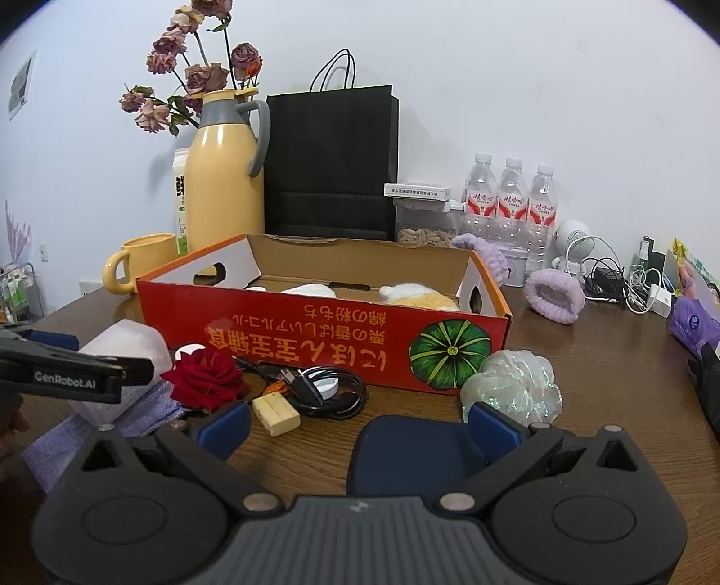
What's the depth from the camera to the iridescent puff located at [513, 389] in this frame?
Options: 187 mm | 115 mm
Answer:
187 mm
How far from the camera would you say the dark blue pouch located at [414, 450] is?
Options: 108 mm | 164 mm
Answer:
164 mm
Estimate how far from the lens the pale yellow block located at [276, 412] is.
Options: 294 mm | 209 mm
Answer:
209 mm
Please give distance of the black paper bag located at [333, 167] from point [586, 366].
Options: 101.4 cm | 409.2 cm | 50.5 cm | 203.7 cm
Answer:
50.5 cm
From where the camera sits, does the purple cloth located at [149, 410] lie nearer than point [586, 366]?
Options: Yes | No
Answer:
Yes
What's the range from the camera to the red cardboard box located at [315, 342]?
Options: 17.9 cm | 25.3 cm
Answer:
25.3 cm
